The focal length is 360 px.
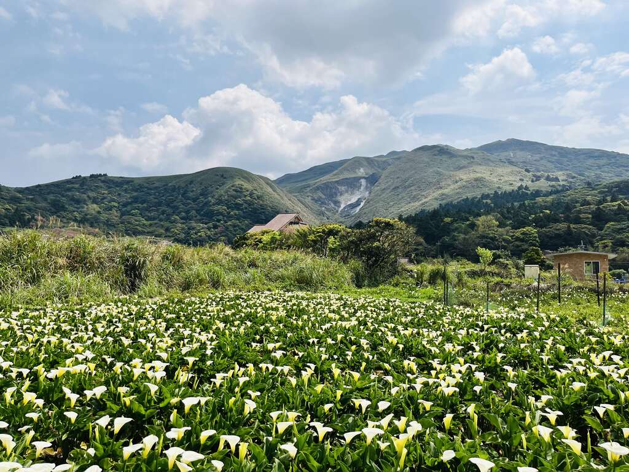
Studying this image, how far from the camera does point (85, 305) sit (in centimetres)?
757

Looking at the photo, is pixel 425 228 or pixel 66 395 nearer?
pixel 66 395

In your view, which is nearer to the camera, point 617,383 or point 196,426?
point 196,426

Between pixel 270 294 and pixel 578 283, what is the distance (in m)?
12.3

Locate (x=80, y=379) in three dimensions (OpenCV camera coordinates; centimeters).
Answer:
(-184, 113, 280)

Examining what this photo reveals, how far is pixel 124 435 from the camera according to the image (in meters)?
2.28

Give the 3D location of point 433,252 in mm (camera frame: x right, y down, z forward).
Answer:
(13945, 1910, 41812)

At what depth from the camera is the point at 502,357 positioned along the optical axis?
13.3 feet

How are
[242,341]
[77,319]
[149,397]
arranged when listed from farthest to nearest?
[77,319] > [242,341] > [149,397]

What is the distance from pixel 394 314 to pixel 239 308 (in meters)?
3.13

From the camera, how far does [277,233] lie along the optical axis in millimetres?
33031

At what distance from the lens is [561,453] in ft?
6.05

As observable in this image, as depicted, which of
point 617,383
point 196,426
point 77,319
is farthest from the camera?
point 77,319

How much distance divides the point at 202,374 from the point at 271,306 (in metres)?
4.33

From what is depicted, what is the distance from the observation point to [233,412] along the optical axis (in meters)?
2.34

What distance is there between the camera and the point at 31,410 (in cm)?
232

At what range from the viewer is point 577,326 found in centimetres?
626

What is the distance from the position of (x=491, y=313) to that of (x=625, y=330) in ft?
6.94

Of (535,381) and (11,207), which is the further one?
(11,207)

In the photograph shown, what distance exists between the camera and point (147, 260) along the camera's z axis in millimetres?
11141

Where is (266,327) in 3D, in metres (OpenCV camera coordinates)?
(-0.73, 1.41, 5.46)

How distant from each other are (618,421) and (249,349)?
3.31m

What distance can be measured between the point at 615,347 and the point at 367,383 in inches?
144
